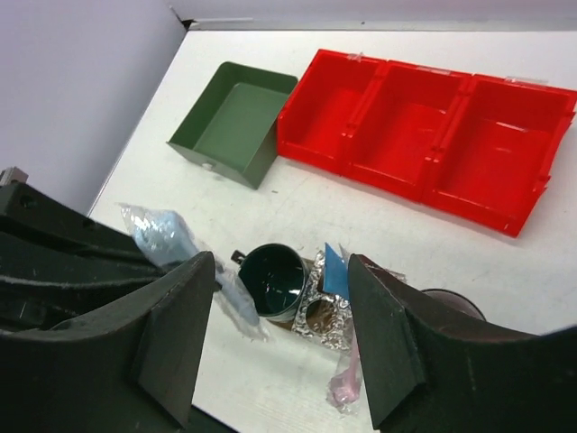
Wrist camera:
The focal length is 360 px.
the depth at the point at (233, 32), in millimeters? 797 millimeters.
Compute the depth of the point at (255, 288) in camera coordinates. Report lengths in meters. 0.468 meters.
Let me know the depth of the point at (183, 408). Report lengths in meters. 0.104 meters.
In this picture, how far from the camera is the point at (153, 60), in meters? 0.865 meters.
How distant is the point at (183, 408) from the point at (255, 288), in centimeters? 36.5 centimeters.
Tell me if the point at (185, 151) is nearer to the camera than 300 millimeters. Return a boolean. False
